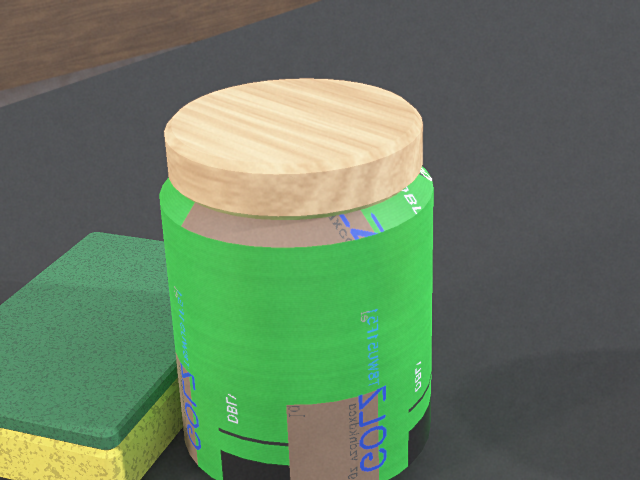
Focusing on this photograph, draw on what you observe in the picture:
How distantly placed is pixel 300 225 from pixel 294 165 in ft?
0.051

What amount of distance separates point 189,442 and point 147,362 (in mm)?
29

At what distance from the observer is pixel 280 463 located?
0.306m

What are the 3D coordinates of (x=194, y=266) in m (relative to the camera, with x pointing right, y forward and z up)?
(-0.032, 0.291, -0.007)

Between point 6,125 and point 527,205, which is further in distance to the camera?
point 6,125

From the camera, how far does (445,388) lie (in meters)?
0.368

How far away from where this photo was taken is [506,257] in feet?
1.472

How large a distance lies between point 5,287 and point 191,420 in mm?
150

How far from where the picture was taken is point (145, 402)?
1.064 ft

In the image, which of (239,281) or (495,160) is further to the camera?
(495,160)

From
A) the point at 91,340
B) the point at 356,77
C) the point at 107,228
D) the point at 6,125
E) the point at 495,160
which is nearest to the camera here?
the point at 91,340

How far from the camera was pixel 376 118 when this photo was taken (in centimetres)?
29.8

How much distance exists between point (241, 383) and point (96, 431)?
0.044m

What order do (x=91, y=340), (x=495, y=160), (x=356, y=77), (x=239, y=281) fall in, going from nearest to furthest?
(x=239, y=281) < (x=91, y=340) < (x=495, y=160) < (x=356, y=77)

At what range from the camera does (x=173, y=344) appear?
35.0 centimetres

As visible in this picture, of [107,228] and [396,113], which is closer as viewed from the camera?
[396,113]

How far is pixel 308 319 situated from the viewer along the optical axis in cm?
28.6

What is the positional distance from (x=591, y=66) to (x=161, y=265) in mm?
355

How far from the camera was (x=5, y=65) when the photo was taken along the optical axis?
10.797 feet

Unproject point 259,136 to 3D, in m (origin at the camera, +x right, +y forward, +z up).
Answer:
(-0.015, 0.289, 0.026)

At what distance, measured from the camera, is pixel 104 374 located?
1.101 ft

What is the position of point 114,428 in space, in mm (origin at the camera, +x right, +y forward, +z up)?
(-56, 311, -51)

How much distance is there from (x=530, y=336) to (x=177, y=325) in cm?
14.0
